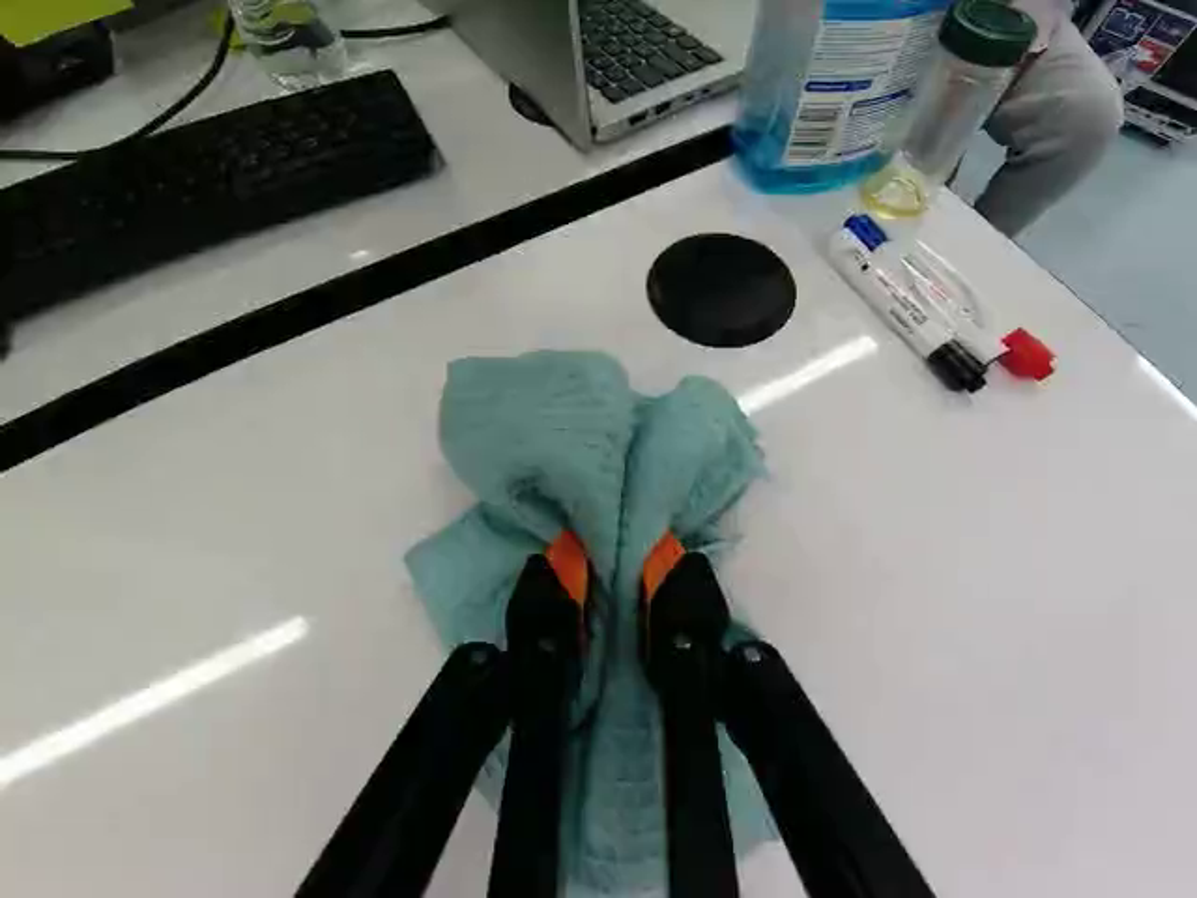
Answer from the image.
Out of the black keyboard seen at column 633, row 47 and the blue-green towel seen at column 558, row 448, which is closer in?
blue-green towel
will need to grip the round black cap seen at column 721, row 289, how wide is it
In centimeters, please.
9.0
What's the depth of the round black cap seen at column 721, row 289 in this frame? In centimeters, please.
27.2
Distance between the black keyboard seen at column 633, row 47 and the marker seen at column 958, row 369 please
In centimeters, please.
33.1
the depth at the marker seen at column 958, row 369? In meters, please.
0.236
